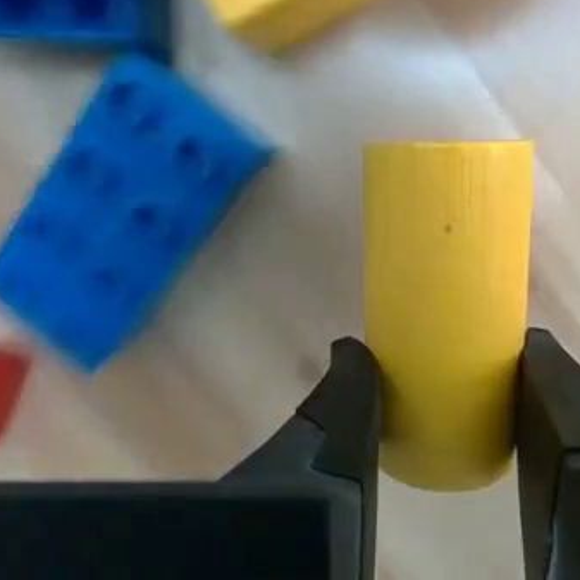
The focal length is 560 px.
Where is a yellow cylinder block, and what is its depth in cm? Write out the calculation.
Position in the image: (450, 288)
Endpoints: (448, 141), (448, 491)
Apparent size = 491 - 141 = 350 px
Actual size ≈ 5.9 cm
Depth = focal length · actual size / apparent size = 560 · 5.9 / 350 = 9.4 cm
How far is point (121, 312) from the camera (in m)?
0.119
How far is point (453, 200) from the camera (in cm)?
8.8
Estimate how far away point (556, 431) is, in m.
0.070
